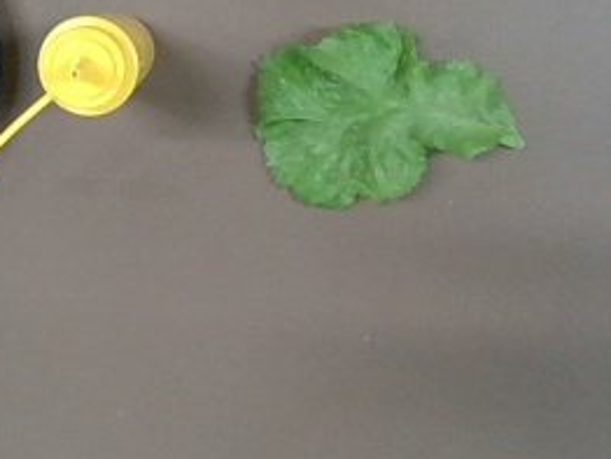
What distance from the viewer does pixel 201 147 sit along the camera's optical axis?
22.55 inches

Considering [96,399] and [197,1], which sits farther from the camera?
[96,399]

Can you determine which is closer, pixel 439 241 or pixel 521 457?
pixel 439 241

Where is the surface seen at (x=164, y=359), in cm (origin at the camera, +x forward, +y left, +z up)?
(60.6, 9.5, -8.7)

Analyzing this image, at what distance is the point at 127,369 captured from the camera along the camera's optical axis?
23.83 inches

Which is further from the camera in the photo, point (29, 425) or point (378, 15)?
point (29, 425)

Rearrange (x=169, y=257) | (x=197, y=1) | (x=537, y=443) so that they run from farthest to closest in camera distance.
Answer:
(x=537, y=443), (x=169, y=257), (x=197, y=1)

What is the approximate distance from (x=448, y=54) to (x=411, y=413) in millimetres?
242

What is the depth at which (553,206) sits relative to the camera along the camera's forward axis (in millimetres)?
599

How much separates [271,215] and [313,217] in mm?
27

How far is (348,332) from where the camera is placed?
61.0 cm

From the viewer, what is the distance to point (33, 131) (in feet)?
1.84

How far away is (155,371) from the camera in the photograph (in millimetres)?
607

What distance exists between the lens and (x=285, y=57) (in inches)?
21.78

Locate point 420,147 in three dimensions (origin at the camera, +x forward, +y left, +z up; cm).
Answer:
(56.9, -7.1, 5.1)

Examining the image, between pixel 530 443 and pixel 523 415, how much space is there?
2.1 cm

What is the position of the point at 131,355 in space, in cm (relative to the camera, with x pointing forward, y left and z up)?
(60.3, 11.7, -8.4)

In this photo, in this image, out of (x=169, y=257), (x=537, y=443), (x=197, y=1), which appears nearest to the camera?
(x=197, y=1)

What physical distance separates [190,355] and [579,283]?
0.26 metres

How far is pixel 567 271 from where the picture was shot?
0.61 m

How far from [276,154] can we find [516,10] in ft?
0.57

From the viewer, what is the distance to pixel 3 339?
23.39 inches

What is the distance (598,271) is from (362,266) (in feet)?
0.51
